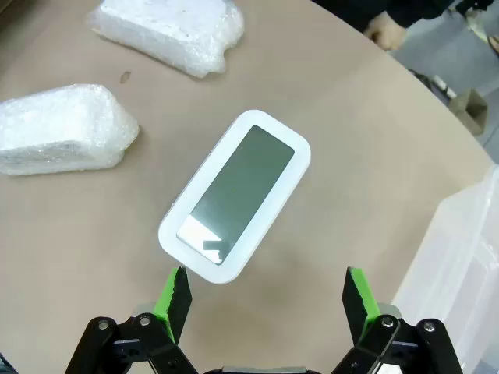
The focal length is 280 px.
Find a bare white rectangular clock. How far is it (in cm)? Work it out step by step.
Pixel: (217, 222)
Edge pixels: (198, 170), (273, 220)
Size in the image = √((273 − 198)² + (220 − 170)²) = 90 px
Physical size ≈ 6.8 cm
Depth = focal length × physical size ÷ size in the image = 280 × 6.8 ÷ 90 = 21.2 cm
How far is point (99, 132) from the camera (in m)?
0.187
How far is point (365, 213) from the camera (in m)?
0.265
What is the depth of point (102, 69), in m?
0.265
